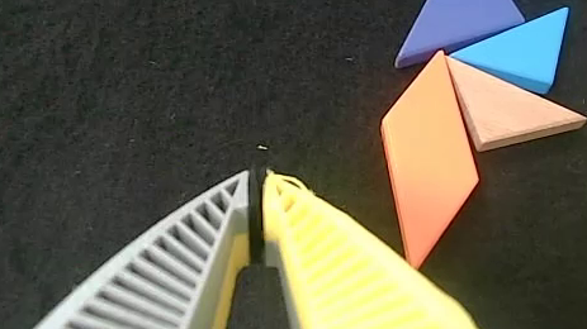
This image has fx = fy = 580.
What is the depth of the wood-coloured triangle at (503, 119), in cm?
19.0
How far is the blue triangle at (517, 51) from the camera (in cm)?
19.6
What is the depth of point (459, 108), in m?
0.183
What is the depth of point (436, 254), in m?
0.167
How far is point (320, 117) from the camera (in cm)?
19.2
